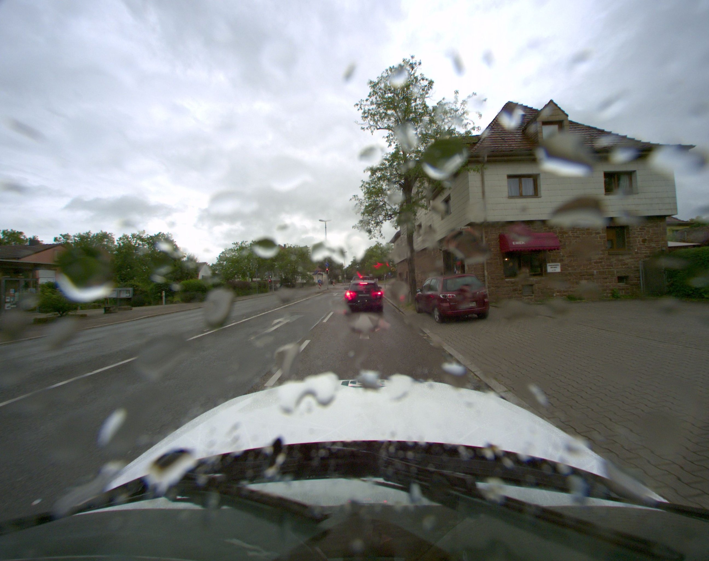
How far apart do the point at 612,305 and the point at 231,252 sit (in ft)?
214

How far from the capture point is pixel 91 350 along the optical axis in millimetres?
6446

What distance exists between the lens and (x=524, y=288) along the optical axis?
12.4 metres

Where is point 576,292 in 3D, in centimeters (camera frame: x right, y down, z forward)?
(1017, 61, 1241)

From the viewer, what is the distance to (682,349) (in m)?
4.40

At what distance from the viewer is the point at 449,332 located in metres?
7.80

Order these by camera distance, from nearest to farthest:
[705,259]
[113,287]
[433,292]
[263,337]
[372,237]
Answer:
1. [263,337]
2. [433,292]
3. [705,259]
4. [372,237]
5. [113,287]

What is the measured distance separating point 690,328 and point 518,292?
661 cm

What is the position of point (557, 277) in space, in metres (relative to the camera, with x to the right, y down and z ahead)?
(9.30, -0.09, 12.43)

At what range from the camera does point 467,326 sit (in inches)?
307

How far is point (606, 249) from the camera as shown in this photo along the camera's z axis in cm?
1262

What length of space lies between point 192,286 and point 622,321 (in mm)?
27796

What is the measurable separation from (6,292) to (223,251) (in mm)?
42716

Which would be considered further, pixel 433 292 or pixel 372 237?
pixel 372 237

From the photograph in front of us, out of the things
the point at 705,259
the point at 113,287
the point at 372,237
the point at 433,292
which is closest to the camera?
the point at 433,292

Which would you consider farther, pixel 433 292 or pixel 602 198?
pixel 602 198

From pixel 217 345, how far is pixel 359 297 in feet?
22.8

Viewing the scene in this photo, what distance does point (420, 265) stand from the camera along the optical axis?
22.7 m

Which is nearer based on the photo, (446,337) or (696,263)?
(446,337)

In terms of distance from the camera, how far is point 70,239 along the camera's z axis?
5790 cm

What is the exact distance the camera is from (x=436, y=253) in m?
18.2

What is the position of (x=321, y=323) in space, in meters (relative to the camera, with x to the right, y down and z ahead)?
(-1.34, 1.53, 9.31)

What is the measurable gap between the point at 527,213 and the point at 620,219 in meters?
4.64
